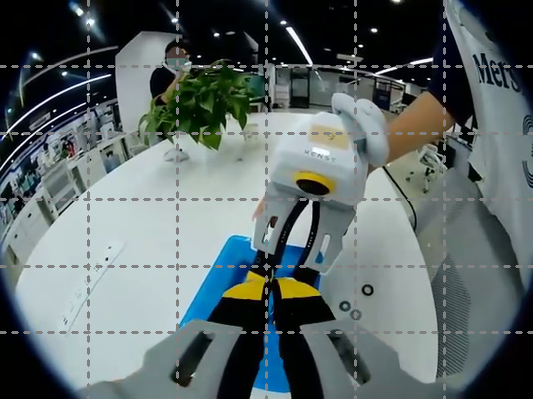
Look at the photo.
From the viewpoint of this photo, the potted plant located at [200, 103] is 38.3 cm away.
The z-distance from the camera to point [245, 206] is 36.8 cm.
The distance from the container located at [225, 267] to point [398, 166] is 327.9 cm.
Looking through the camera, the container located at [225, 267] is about 20.7 cm away.
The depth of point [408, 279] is 19.6 cm.
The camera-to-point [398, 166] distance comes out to 242.4 cm.
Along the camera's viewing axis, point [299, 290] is 9.2 cm out.
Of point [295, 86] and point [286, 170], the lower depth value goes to point [286, 170].
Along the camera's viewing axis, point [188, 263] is 24.8 cm out.
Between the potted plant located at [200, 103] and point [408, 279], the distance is 58.6 cm.
